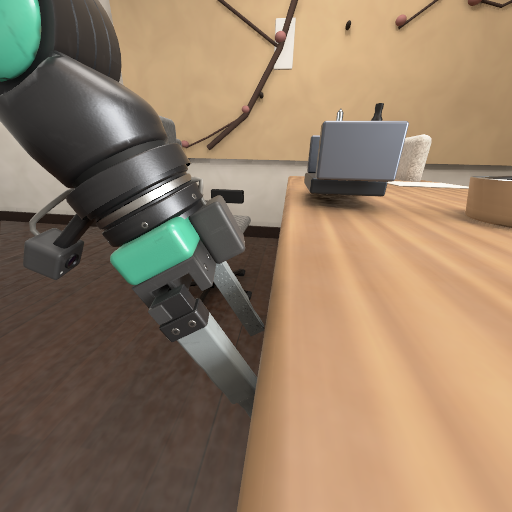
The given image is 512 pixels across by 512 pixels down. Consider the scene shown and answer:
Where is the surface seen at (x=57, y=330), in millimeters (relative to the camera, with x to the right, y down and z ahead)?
(-1040, 390, 1183)

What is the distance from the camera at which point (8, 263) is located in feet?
6.220

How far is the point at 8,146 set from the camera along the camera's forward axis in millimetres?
2750

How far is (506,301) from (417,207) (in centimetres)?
38.8

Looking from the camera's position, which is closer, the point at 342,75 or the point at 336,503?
the point at 336,503

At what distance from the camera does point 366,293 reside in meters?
0.158

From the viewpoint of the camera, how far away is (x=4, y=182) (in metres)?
2.948

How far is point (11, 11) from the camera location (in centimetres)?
8.1

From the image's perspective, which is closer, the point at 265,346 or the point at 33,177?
the point at 265,346

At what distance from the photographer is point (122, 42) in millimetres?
2130

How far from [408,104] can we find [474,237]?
7.952ft

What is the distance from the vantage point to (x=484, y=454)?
0.234 feet

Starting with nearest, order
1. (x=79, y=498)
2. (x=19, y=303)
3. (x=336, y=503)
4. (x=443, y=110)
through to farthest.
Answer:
(x=336, y=503)
(x=79, y=498)
(x=19, y=303)
(x=443, y=110)

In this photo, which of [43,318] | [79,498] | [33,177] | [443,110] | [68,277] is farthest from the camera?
[33,177]

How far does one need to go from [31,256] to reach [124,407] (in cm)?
94.3

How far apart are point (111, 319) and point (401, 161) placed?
6.024 ft

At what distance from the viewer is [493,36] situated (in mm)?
1771

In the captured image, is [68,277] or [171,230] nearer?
[171,230]

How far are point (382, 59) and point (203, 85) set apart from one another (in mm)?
1598

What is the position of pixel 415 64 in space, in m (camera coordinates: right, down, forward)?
(1.341, -1.609, 1.898)

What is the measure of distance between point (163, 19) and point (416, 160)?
247.6 centimetres

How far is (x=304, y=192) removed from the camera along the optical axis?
661mm

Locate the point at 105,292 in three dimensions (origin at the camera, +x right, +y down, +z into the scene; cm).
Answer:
(-101.5, 24.6, 152.4)
